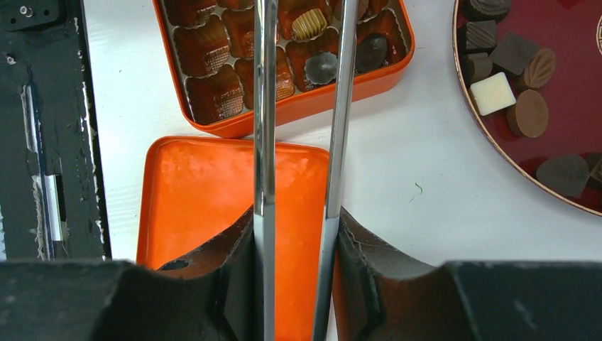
Pushing the glossy red plate @ (556, 23) rightward: does that bring it nearer the image centre?
No
Starting from the middle of the photo, should the arm slide left or right to avoid the glossy red plate @ (556, 23)?
Left
